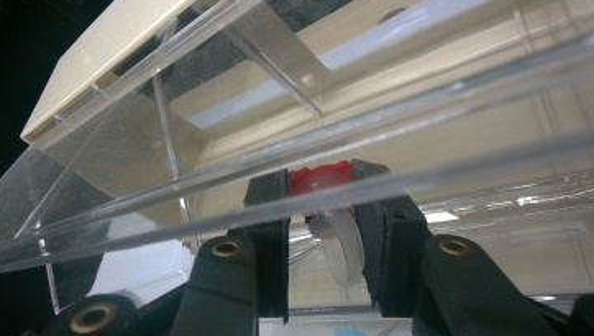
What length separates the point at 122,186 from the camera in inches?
9.81

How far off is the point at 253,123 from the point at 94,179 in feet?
0.379

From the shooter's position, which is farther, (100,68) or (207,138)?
(207,138)

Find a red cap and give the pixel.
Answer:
(317, 176)

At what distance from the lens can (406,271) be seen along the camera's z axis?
7.8 centimetres

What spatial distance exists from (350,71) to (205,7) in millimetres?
111

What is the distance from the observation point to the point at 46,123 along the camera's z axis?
0.647 feet

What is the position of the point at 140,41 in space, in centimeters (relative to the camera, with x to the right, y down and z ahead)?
(-6.8, -5.5, 15.2)

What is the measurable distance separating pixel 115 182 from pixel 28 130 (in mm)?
61

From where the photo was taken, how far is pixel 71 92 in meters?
0.181

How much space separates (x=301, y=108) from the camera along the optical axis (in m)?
0.242

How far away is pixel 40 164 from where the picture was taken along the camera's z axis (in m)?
0.211

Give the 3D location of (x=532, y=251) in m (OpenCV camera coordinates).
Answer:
(0.155, 0.055, 0.235)

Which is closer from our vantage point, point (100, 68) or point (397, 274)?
point (397, 274)

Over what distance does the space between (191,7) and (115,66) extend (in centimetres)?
5.2

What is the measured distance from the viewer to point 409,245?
0.077 metres

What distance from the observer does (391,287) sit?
3.11 inches

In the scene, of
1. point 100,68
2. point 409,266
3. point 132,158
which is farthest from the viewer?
point 132,158
